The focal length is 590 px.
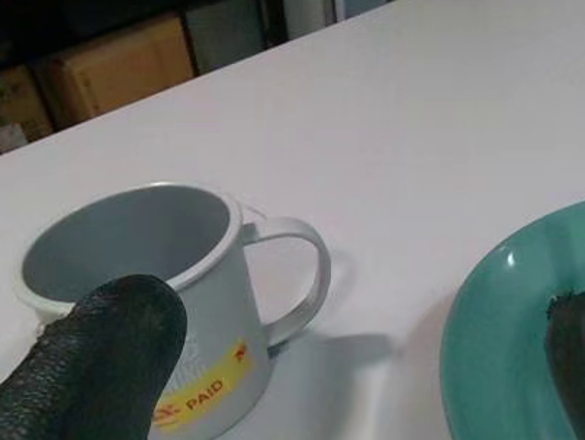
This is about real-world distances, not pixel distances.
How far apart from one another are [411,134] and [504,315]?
0.729 feet

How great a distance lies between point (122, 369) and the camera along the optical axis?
0.077 meters

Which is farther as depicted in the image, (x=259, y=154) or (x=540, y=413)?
(x=259, y=154)

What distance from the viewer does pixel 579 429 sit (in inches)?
3.42

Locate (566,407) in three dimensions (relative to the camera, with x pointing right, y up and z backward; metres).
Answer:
(0.044, -0.030, -0.091)

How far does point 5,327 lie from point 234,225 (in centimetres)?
17.4

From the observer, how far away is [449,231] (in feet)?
1.057

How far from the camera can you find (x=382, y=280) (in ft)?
0.969

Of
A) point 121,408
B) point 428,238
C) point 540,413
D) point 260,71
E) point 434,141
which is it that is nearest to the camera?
point 121,408

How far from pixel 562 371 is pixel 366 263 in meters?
0.216

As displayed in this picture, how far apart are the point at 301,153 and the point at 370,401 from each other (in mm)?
236

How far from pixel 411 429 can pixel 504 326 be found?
55 millimetres

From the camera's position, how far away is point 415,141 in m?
0.423

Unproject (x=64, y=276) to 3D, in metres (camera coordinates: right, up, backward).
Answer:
(-0.088, -0.022, -0.235)

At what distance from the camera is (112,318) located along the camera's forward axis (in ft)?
0.266

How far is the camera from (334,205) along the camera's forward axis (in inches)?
14.35

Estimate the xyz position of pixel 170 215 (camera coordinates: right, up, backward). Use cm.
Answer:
(-4.9, 0.1, -24.6)

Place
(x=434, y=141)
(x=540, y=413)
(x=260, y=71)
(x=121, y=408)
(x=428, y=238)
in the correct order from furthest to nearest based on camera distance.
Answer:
(x=260, y=71) → (x=434, y=141) → (x=428, y=238) → (x=540, y=413) → (x=121, y=408)

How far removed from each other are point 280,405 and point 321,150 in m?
0.232

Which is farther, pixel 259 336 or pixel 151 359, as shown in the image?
pixel 259 336

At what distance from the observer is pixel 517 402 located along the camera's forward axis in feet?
0.683

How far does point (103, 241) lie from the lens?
24.7 cm
